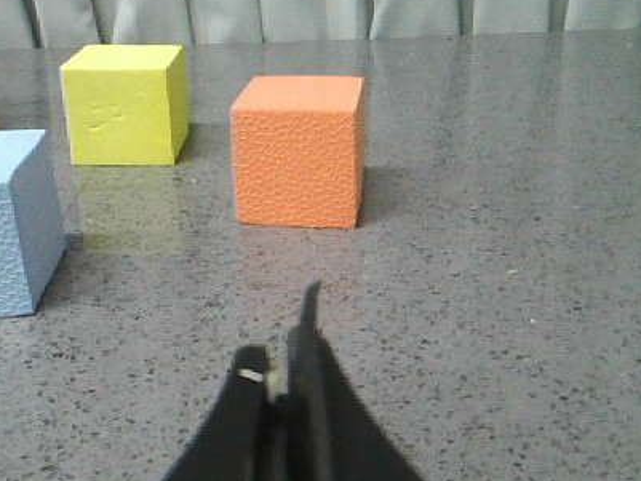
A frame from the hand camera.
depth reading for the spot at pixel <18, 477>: 0.237m
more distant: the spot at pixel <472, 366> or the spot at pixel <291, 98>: the spot at pixel <291, 98>
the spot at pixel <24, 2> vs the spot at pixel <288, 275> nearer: the spot at pixel <288, 275>
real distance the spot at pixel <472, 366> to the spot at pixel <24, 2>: 0.629m
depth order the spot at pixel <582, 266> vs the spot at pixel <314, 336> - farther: the spot at pixel <582, 266>
